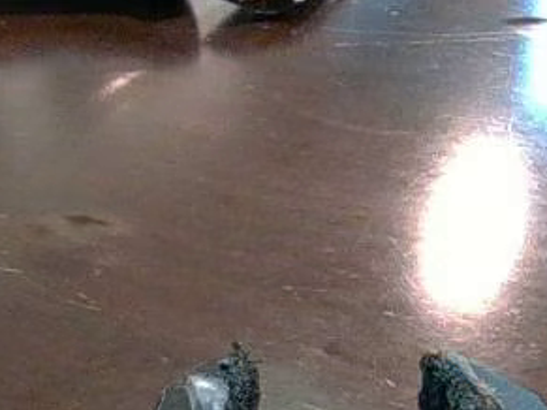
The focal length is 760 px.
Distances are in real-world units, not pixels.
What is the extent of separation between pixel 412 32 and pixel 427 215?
209 millimetres

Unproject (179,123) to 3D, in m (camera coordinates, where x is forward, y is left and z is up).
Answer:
(0.360, 0.044, 0.037)

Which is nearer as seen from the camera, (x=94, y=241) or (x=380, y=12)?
(x=94, y=241)

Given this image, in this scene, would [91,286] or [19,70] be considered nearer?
[91,286]

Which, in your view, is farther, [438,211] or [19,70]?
[19,70]

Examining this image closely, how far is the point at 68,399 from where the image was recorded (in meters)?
0.202

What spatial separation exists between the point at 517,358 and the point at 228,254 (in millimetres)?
103

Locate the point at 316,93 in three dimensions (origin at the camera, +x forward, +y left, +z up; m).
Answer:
(0.393, -0.022, 0.056)

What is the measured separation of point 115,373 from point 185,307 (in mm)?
36

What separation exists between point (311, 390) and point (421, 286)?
64 mm

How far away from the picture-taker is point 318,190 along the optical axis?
309 mm

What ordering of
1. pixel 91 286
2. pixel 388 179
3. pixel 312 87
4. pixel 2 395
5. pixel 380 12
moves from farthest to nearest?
1. pixel 380 12
2. pixel 312 87
3. pixel 388 179
4. pixel 91 286
5. pixel 2 395

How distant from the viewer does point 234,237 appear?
277 millimetres

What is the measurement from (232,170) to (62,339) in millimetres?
120

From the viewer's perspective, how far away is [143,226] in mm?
283

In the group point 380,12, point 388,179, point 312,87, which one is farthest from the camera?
point 380,12

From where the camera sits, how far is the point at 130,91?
39.1cm

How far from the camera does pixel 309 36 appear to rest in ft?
1.528

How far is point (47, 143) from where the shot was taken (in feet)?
1.118

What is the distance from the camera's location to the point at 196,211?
11.52 inches

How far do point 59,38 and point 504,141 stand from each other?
0.851ft

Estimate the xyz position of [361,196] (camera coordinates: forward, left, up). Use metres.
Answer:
(0.305, -0.035, 0.003)

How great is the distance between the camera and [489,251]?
0.893ft
